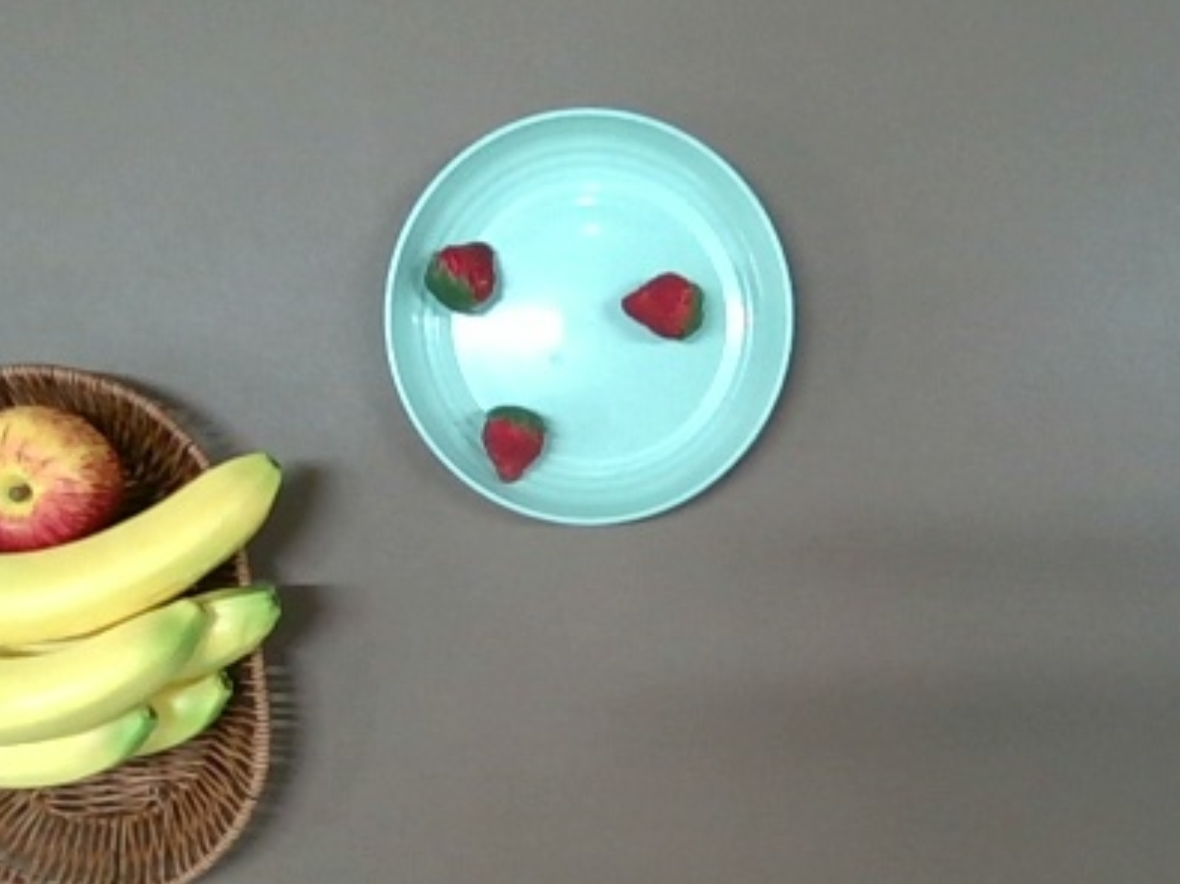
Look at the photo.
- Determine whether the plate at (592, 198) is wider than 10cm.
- yep
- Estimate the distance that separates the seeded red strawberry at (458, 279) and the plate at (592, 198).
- 8.0cm
